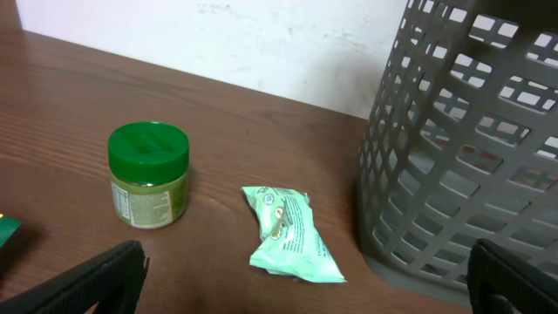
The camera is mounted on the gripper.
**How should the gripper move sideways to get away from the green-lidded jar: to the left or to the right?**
right

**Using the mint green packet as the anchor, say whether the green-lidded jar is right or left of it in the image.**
left

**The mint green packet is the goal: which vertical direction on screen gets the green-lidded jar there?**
down

